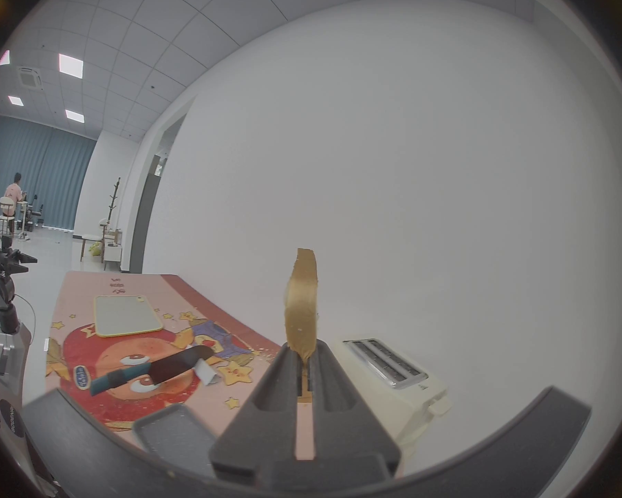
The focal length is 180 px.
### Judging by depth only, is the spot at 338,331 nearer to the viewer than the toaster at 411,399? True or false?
false

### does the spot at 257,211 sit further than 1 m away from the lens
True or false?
false

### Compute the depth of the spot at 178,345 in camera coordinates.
Maybe 36.6 cm.

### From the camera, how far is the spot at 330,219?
50.0 cm from the camera.

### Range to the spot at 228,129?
Looks like 82.3 cm.

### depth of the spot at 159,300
The depth is 54.6 cm.

